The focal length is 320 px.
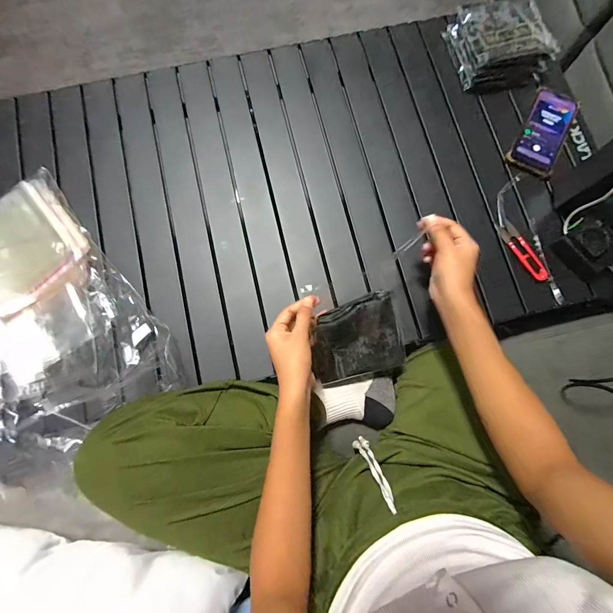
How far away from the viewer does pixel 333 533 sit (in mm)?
397

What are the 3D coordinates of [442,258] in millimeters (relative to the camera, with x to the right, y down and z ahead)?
(176, -62, 419)

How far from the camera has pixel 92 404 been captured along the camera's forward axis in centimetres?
48.5

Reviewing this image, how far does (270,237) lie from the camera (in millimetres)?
543

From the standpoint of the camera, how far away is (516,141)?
566 millimetres

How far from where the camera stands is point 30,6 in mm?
1208

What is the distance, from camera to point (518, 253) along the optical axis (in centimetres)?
53.7

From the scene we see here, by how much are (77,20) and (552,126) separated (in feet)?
5.208

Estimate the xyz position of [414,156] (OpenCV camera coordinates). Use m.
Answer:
(0.190, -0.264, 0.571)

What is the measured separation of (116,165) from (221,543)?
2.011ft

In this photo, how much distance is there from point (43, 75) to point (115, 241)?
105.6 cm

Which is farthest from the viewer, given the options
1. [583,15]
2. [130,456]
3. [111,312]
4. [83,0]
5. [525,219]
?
[83,0]

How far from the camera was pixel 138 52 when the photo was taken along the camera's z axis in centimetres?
113.0

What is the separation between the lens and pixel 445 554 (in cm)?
32.4

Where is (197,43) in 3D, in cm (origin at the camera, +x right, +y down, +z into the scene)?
(-37.4, -90.1, 111.0)

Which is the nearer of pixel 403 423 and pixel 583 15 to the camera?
pixel 403 423

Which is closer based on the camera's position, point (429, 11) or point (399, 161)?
point (399, 161)

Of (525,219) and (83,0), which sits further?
(83,0)

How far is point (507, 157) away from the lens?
0.572 meters

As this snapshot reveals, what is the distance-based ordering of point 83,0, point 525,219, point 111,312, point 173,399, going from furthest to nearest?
point 83,0
point 525,219
point 111,312
point 173,399

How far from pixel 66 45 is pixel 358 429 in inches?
62.47

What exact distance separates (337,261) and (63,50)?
1368 millimetres

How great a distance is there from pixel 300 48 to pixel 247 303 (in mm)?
506
